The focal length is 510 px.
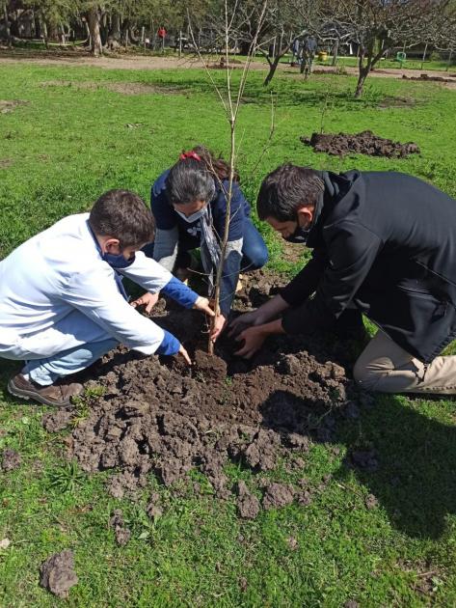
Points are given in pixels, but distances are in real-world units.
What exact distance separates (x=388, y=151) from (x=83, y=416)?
7.83 metres

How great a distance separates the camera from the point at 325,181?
9.07 feet

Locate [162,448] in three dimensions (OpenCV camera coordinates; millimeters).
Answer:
(-372, 817, 2900)

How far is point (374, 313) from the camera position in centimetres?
326

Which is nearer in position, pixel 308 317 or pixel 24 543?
pixel 24 543

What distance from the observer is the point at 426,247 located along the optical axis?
2.85 m

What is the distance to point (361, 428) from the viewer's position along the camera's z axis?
3145 millimetres

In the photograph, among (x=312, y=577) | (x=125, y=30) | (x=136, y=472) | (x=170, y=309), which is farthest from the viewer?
(x=125, y=30)

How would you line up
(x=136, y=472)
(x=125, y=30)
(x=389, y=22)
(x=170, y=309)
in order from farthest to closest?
(x=125, y=30)
(x=389, y=22)
(x=170, y=309)
(x=136, y=472)

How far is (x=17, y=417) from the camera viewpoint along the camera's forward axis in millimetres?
3184

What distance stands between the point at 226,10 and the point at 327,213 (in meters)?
1.12

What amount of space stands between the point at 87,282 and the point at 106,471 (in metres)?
1.06

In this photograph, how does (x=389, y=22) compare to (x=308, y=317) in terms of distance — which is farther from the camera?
(x=389, y=22)

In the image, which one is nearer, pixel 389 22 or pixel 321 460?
pixel 321 460

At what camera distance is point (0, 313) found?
2932 millimetres

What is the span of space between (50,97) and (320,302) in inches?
542

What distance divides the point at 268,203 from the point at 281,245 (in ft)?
9.10

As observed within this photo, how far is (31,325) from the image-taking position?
9.84 feet

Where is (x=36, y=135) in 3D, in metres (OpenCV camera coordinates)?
(-3.68, -3.22, 9.80)

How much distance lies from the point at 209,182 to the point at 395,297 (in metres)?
1.35

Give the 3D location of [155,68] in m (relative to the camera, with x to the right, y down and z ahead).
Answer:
(-3.56, -11.62, 25.22)

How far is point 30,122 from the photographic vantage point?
11.0 metres

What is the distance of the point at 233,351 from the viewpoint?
370 centimetres
